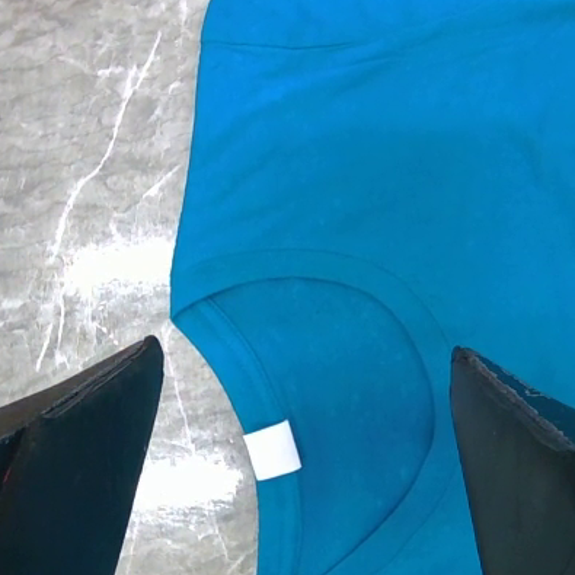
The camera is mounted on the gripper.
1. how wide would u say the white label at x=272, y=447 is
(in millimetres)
The white label at x=272, y=447 is roughly 22 millimetres across.
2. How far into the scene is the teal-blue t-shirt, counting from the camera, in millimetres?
The camera is separated from the teal-blue t-shirt by 307 millimetres.
